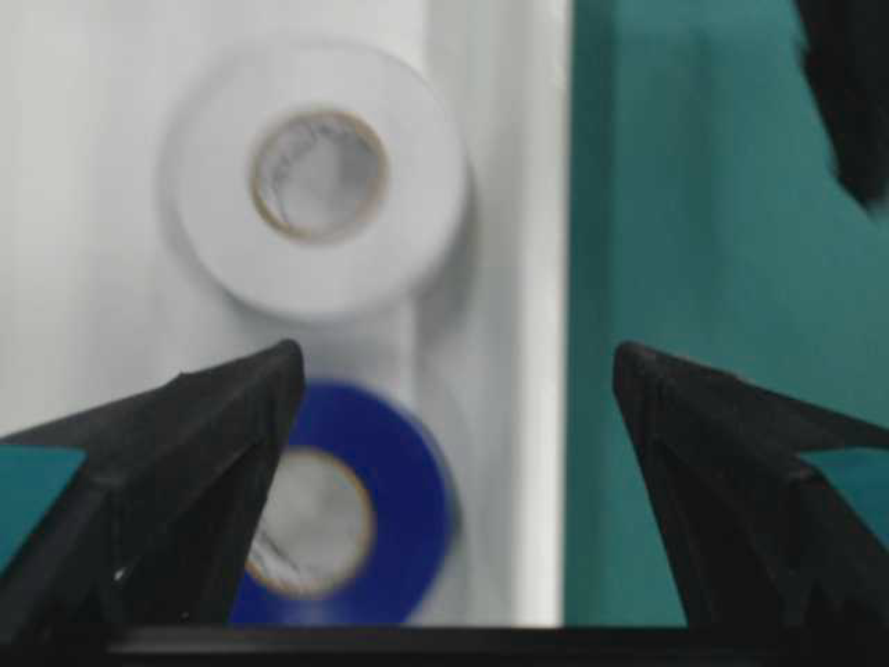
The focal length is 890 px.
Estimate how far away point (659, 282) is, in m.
0.236
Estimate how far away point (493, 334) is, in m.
0.237
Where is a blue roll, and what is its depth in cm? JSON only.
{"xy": [341, 507], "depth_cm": 23.8}
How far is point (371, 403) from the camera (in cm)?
22.5
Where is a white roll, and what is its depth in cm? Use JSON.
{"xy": [317, 173], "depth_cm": 24.3}
